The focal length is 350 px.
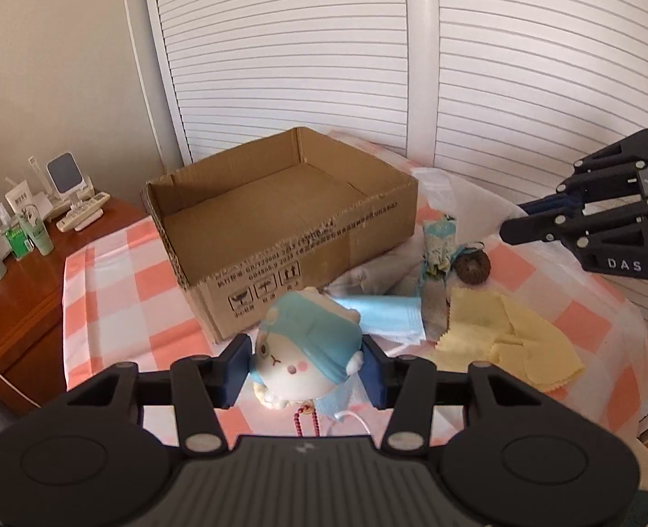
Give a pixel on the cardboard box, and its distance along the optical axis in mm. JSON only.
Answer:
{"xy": [280, 227], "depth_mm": 392}

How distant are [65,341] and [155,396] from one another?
328 mm

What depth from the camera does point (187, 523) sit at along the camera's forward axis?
0.036 m

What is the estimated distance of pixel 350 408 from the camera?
0.244m

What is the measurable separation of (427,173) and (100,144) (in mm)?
843

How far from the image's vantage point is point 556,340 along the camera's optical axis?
25.0cm

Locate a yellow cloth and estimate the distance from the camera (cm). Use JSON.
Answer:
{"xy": [506, 343], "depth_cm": 26.2}

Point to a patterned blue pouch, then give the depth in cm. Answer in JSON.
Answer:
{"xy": [438, 245], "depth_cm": 33.9}

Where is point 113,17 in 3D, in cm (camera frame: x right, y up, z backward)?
(-55.5, 66.5, -61.6)

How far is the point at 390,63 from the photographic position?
19.86 inches

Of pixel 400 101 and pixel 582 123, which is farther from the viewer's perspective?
pixel 400 101

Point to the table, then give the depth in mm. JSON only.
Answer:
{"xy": [123, 292], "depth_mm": 350}

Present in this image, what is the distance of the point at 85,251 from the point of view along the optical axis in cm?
41.3

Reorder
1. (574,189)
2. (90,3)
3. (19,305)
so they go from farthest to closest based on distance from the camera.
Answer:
(90,3), (19,305), (574,189)

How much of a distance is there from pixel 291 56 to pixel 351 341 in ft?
2.107

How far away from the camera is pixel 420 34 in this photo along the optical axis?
0.410 meters

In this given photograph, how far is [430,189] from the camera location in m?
0.459

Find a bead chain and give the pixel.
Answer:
(305, 420)

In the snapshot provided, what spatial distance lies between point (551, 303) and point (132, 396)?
0.357m

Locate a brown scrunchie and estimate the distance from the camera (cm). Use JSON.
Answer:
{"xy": [471, 268], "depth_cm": 32.9}

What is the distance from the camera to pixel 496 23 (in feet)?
1.122

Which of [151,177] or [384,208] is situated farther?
[151,177]

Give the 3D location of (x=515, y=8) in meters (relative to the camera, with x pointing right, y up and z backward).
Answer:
(0.263, 0.336, -0.310)
